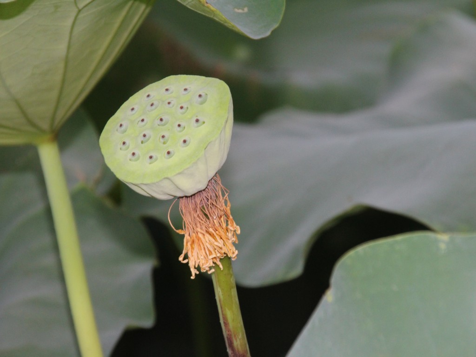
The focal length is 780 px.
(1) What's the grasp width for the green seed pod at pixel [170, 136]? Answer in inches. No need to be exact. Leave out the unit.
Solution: 3
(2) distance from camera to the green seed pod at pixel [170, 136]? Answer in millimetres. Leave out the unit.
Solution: 429
